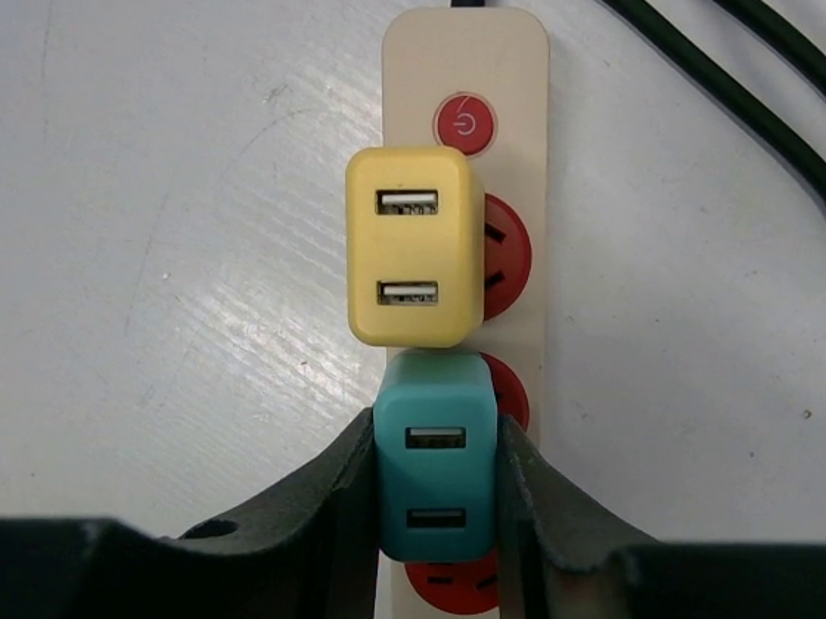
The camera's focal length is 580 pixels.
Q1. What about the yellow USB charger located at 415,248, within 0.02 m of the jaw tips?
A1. No.

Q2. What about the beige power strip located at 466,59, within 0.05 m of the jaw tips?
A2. No.

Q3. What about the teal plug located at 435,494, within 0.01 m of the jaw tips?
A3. No.

